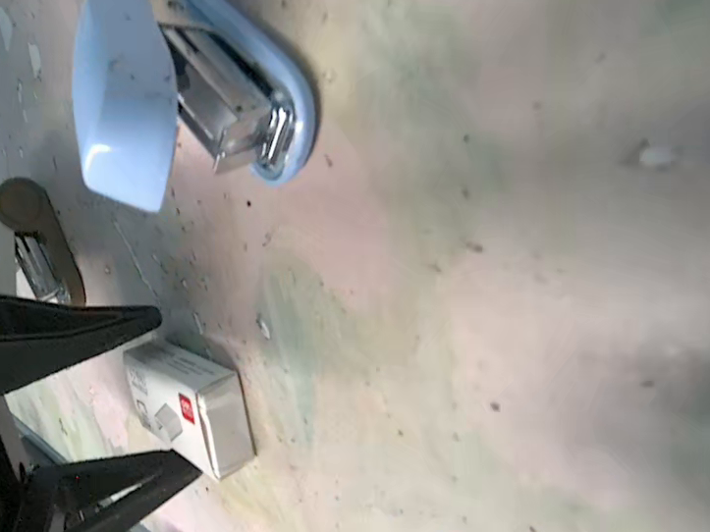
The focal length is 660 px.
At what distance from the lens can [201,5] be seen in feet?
0.489

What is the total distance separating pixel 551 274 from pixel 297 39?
6.6 centimetres

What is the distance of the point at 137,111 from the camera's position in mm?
120

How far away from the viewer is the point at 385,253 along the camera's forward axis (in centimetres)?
14.2

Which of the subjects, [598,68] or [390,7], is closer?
[598,68]

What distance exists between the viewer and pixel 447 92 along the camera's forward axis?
0.119 metres

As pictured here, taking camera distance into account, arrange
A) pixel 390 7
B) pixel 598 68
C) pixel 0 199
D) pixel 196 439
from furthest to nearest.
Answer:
pixel 0 199
pixel 196 439
pixel 390 7
pixel 598 68

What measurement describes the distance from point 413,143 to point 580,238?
0.032 metres

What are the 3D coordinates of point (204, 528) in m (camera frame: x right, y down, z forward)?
(-0.063, 0.103, 0.269)

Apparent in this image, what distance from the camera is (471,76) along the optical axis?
4.51 inches

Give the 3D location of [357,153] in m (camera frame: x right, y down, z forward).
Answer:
(-0.001, -0.021, 0.139)

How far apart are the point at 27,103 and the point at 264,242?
178 millimetres

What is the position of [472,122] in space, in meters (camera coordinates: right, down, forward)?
(0.017, -0.022, 0.117)

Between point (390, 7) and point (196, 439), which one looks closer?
point (390, 7)

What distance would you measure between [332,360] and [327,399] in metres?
0.012

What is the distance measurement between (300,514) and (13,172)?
24.5 cm

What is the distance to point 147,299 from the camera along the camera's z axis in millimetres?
243

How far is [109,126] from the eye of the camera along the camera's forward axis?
0.390 feet

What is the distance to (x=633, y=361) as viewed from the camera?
0.111 m

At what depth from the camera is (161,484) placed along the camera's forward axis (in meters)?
0.213

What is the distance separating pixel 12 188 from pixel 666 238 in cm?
27.7

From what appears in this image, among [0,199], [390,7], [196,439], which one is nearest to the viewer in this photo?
[390,7]

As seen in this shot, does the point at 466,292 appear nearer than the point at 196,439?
Yes
